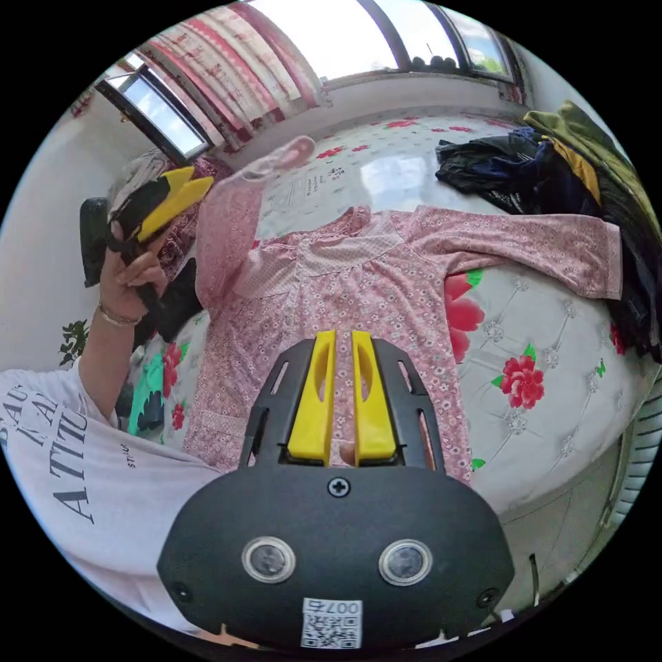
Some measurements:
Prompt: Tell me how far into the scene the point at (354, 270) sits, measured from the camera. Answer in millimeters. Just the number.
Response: 330

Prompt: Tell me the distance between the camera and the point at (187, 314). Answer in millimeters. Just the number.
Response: 527

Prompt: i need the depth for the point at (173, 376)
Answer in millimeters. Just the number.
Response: 473

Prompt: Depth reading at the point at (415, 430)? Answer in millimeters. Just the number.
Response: 61

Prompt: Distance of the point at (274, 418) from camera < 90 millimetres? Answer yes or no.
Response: Yes

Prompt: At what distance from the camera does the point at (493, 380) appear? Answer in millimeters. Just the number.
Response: 195

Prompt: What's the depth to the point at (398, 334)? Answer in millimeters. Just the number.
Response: 264

